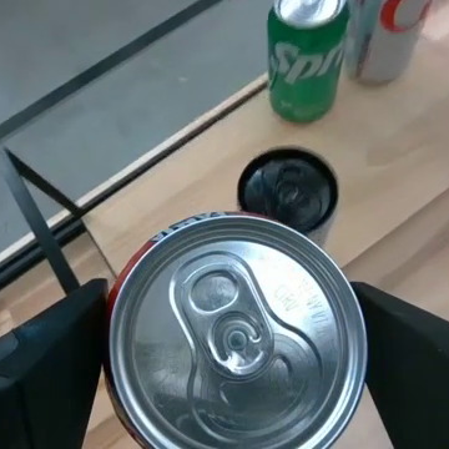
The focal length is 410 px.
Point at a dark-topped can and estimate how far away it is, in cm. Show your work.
Position in the image: (288, 191)
Opposite edges: (245, 167), (335, 208)
Size in the image = √((335 - 245)² + (208 - 167)²) = 99 px
Actual size ≈ 5.4 cm
Depth = focal length × actual size / size in the image = 410 × 5.4 / 99 = 22.4 cm
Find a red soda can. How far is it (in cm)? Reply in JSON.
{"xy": [232, 329], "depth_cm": 8.6}
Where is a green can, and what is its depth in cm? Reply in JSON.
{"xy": [307, 56], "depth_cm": 32.0}
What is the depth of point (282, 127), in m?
0.413
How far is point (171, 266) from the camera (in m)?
0.089
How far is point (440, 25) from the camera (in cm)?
48.0
